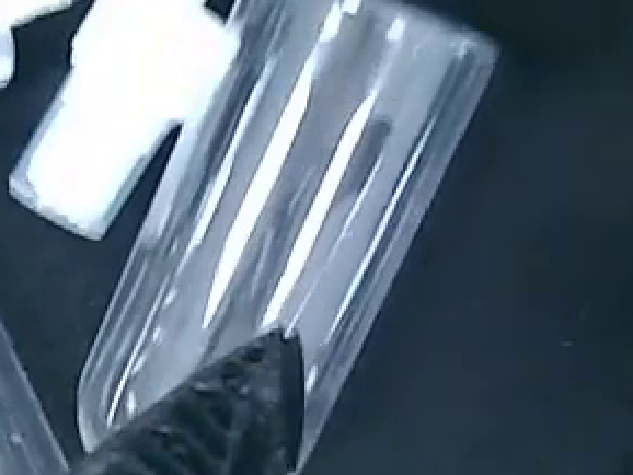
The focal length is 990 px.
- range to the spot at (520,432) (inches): 8.1
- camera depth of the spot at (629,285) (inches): 7.8
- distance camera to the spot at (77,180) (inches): 7.4
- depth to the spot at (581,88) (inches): 7.4
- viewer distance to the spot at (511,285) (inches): 7.8
